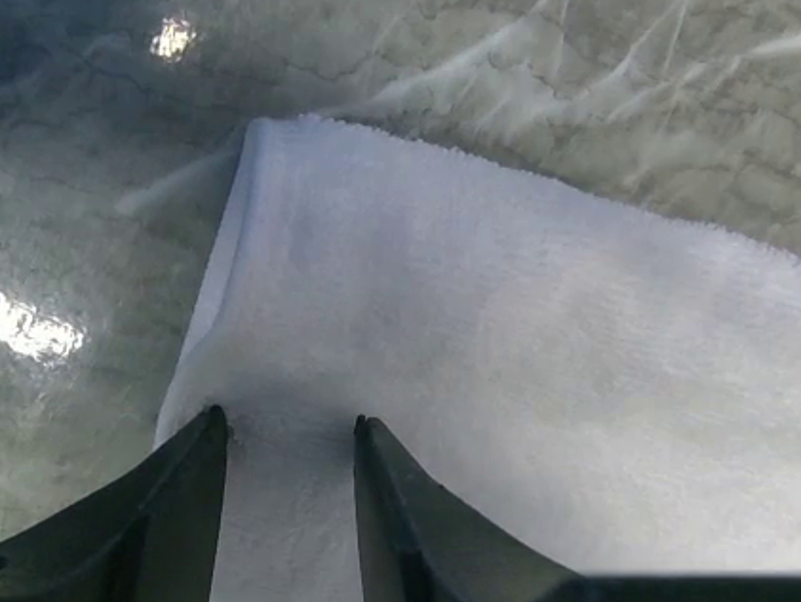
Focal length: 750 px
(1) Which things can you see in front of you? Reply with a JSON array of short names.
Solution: ["white cloth", "shiny grey-green marbled surface", "black gripper fingers"]
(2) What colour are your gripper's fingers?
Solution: Black
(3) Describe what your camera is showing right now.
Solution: Two dark gripper fingers are over a pale folded cloth lying on a shiny, marbled grey-green surface.
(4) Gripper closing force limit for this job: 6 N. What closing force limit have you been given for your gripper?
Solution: 6 N
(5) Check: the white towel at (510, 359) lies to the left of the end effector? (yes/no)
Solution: no
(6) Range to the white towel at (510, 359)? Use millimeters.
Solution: roughly 151 millimetres
